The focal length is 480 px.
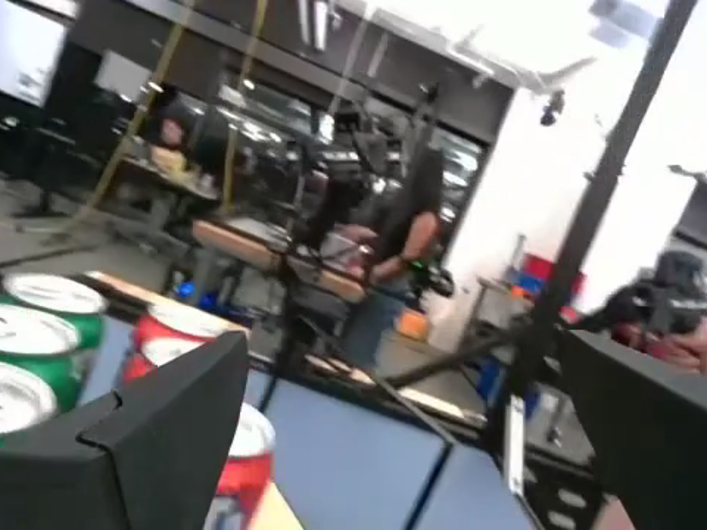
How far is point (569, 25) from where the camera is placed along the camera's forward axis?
333.3cm

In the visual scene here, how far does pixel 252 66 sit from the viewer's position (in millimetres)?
4327

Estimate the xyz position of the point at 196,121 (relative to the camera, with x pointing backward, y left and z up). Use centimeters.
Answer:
(-415.9, 135.9, 124.4)

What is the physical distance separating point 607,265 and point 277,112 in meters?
3.477

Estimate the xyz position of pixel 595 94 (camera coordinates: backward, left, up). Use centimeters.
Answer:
(-407.2, -209.7, 147.1)

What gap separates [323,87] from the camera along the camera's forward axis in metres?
4.417

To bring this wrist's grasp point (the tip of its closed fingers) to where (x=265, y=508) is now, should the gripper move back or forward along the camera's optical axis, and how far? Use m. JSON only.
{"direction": "forward", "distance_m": 0.264}

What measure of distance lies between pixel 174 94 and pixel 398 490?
4.260m

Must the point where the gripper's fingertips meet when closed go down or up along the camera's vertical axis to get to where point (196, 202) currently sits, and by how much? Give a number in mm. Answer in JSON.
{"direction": "up", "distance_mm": 569}

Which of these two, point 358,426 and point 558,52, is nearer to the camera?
point 358,426

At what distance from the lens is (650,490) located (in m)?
0.078

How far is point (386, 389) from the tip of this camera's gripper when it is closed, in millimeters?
766

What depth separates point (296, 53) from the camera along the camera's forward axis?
4357 millimetres

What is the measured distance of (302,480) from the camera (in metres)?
0.503

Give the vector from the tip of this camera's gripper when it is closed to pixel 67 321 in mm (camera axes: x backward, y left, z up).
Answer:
(-184, 188, -15)

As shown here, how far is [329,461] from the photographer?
56.6 centimetres

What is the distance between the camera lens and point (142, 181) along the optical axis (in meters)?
4.151

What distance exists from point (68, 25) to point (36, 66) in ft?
1.587

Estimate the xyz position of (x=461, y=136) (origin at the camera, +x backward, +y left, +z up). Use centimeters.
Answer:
(-458.5, -104.4, 124.0)

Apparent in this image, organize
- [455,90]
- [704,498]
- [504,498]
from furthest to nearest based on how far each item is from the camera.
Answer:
[455,90], [504,498], [704,498]

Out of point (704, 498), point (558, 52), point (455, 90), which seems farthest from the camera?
point (455, 90)

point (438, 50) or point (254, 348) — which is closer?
point (254, 348)

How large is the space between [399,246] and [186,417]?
2.385 m

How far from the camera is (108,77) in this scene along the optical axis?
4092 mm

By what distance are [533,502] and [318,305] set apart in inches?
20.62

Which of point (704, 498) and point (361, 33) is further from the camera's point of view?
point (361, 33)

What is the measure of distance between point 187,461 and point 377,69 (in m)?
4.768
